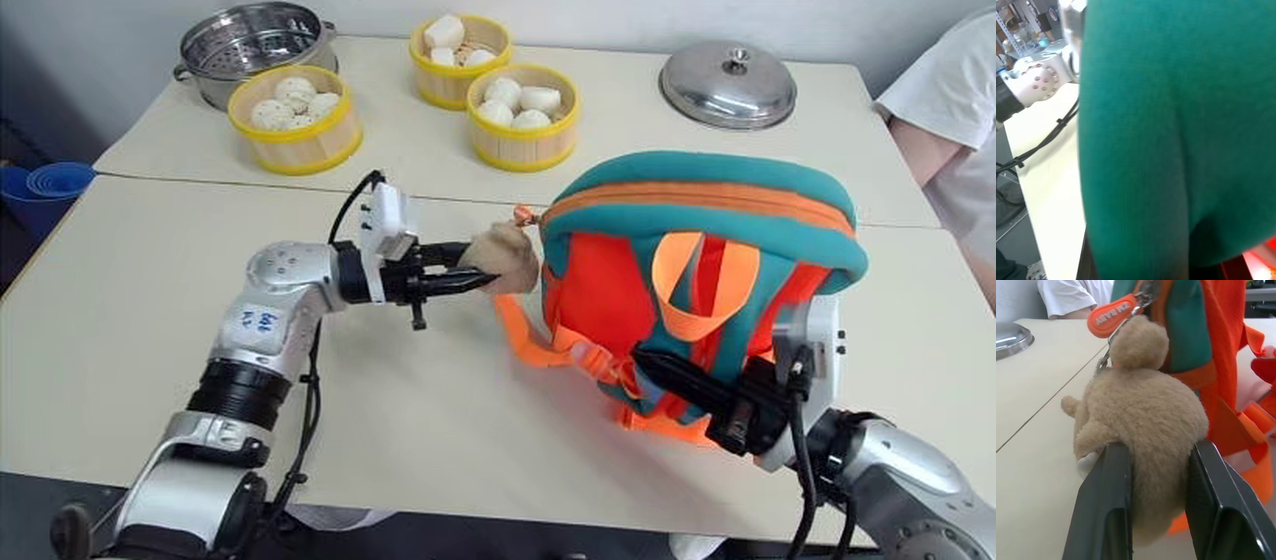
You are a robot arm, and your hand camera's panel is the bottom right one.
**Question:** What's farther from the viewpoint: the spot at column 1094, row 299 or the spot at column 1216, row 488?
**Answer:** Of the spot at column 1094, row 299 and the spot at column 1216, row 488, the more distant from the viewpoint is the spot at column 1094, row 299.

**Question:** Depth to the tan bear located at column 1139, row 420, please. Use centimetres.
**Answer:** From the lens, the tan bear located at column 1139, row 420 is about 8.0 centimeters away.

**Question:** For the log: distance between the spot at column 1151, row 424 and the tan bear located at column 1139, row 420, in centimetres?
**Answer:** The vector from the spot at column 1151, row 424 to the tan bear located at column 1139, row 420 has a length of 0.5 centimeters.

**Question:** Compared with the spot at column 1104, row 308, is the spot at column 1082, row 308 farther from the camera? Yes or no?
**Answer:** Yes

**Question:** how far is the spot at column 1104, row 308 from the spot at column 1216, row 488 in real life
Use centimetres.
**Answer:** Between the spot at column 1216, row 488 and the spot at column 1104, row 308, the distance is 10.3 centimeters.

